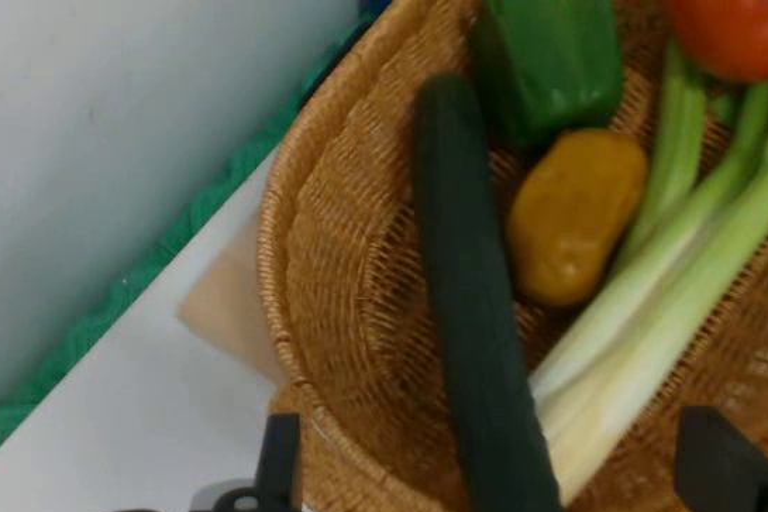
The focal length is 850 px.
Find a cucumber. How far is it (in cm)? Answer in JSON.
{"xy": [502, 447], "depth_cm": 33.1}
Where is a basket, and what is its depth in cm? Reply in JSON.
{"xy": [341, 285], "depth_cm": 44.2}
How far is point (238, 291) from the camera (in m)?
0.459
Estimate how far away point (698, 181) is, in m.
0.451
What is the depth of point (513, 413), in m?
0.340
